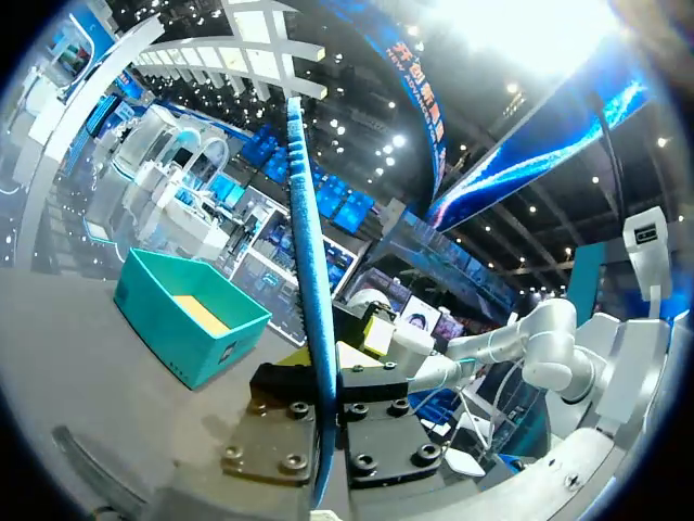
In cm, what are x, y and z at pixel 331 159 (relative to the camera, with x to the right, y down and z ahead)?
(-25.4, -291.1, 618.8)

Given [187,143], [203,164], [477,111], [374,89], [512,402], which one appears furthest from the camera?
[203,164]

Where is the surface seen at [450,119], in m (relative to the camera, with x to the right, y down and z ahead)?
(2.127, -2.695, 3.447)

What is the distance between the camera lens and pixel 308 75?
390.3cm

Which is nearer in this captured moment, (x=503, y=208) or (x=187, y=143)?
(x=503, y=208)

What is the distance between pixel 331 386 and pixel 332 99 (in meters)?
5.613

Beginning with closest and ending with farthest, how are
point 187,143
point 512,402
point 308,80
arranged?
point 512,402
point 308,80
point 187,143

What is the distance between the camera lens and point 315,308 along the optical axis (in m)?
0.068

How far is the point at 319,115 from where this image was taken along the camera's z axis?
4.995 m

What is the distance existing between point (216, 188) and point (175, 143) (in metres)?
1.923

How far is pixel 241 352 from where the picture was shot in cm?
55.2

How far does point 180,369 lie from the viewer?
324mm

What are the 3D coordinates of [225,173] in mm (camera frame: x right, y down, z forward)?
(-3510, -2648, 6029)

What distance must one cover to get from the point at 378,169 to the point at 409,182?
2.869 ft

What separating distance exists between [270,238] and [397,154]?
3.928 meters

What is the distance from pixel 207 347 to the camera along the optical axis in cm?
33.0

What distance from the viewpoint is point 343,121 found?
4759 millimetres

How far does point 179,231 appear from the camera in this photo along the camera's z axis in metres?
4.015

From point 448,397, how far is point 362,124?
5.321 metres

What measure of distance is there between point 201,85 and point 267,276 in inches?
269.23

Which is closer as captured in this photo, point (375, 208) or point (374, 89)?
point (374, 89)

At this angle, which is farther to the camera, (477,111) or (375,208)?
(375,208)

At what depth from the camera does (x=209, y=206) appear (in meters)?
5.348
